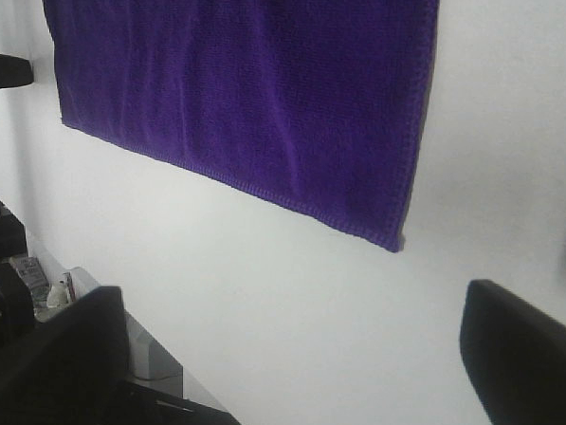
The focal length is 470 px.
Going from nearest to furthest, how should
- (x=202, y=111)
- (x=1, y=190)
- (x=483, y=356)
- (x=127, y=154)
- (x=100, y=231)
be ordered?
(x=483, y=356) → (x=202, y=111) → (x=127, y=154) → (x=100, y=231) → (x=1, y=190)

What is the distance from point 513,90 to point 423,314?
0.280ft

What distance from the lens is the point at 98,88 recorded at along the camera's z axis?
0.33m

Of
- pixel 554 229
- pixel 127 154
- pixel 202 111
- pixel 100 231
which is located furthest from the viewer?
pixel 100 231

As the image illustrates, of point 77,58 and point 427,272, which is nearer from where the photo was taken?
point 427,272

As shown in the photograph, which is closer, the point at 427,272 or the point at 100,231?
the point at 427,272

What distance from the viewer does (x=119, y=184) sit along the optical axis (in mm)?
344

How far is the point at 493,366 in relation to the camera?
106 millimetres

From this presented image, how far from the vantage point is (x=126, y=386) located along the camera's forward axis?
61.5 cm

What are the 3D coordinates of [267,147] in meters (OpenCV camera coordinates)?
(-0.007, -0.030, 0.217)

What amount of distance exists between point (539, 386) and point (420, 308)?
87mm

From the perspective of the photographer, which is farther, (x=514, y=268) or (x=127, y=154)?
(x=127, y=154)

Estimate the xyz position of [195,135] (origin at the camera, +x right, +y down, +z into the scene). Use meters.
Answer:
(-0.047, -0.042, 0.256)

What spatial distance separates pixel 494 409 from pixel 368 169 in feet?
0.31

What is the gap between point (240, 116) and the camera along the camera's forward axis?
22.6 cm

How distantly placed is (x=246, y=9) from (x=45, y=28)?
253mm

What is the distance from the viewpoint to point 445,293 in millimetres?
167

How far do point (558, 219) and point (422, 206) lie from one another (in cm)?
4.3

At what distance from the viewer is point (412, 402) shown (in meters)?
0.19

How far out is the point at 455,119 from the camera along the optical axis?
14.6cm

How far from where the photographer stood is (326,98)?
7.17 inches

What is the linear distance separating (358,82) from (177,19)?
0.402ft

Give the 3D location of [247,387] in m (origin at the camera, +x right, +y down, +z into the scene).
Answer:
(-0.020, 0.101, 0.279)
